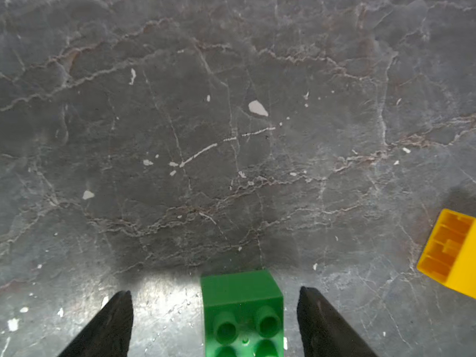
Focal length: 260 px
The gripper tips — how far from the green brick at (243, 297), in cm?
1.1 cm.

